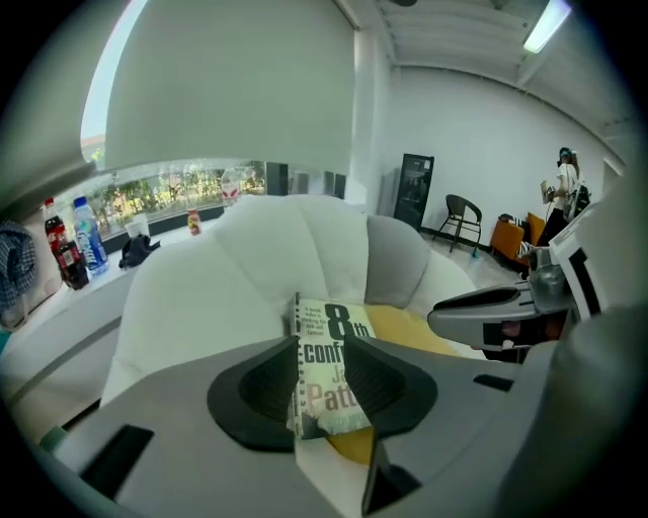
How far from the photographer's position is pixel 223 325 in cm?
19.0

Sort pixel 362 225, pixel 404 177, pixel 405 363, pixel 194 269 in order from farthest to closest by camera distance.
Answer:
pixel 404 177 → pixel 362 225 → pixel 194 269 → pixel 405 363

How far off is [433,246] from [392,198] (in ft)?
3.324

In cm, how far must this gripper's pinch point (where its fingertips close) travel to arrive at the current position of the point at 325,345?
16.4

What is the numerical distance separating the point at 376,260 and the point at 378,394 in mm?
421

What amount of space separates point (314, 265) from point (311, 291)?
0.067 m

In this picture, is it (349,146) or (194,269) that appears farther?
(349,146)

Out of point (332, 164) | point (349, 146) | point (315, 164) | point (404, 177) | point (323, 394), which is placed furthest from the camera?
point (404, 177)

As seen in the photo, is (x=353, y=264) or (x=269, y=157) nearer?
(x=353, y=264)

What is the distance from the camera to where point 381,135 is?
4.961 ft

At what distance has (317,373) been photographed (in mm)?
195

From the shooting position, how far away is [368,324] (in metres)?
0.315

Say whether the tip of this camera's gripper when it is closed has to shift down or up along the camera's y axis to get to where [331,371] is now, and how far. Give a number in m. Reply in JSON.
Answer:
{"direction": "down", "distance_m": 0.121}

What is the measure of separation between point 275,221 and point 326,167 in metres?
1.021

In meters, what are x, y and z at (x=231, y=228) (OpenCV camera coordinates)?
(-0.191, -0.064, 0.283)

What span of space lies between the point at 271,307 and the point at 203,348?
153 mm

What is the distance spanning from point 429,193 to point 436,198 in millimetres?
137

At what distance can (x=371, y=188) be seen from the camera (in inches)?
65.55

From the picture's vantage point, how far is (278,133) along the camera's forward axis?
652 mm

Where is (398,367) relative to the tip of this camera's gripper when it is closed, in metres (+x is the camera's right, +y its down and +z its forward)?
(0.027, -0.001, -0.050)

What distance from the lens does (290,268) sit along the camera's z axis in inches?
13.10

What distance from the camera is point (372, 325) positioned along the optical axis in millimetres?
336

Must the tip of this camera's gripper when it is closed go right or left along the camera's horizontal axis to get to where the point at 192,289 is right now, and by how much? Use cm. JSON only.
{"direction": "left", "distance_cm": 19.7}

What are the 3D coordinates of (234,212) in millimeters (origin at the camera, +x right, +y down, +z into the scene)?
(-199, -103, 303)

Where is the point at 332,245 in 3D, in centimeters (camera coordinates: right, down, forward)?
(2.3, -3.8, 42.0)

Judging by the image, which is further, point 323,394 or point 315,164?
point 315,164

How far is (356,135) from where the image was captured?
1307mm
